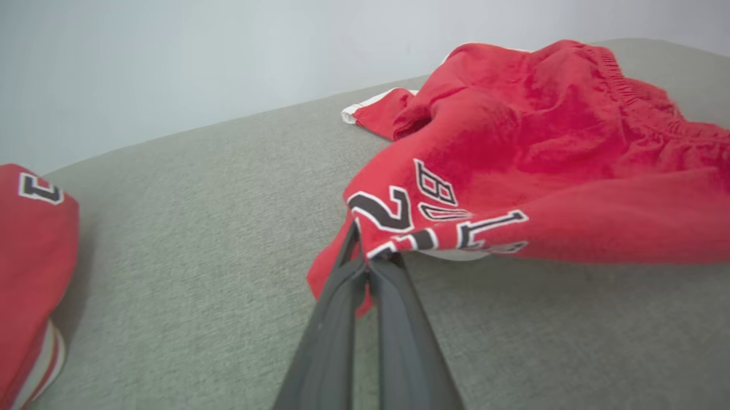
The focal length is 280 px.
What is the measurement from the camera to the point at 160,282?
152 mm

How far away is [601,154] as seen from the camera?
0.183m

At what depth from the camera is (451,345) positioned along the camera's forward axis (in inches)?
4.77

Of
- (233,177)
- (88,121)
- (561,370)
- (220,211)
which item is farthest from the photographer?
(88,121)

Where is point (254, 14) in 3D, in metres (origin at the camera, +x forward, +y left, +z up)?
(0.398, 0.164, 0.305)

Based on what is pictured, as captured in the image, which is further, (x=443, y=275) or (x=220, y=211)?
(x=220, y=211)

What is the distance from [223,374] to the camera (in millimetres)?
119

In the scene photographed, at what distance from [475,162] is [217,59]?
445 millimetres

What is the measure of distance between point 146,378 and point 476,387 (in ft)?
0.478

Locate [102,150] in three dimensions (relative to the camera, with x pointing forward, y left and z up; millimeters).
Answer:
(436, 434, 113)

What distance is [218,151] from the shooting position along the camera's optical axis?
0.254 meters

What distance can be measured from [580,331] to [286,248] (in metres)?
0.153

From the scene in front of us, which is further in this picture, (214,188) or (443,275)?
(214,188)

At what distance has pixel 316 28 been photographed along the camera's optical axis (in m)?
0.433

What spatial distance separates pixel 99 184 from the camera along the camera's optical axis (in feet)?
0.796

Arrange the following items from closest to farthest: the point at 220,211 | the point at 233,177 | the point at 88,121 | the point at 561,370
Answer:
1. the point at 561,370
2. the point at 220,211
3. the point at 233,177
4. the point at 88,121

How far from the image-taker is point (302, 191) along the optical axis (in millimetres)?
194

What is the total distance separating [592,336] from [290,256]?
0.154m

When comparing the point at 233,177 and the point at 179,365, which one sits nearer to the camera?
the point at 179,365

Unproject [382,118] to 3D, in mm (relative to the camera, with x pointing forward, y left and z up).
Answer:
(245, -17, 90)

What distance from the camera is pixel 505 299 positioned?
13.3 centimetres

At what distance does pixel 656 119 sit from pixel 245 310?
297mm

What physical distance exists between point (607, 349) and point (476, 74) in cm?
22.3
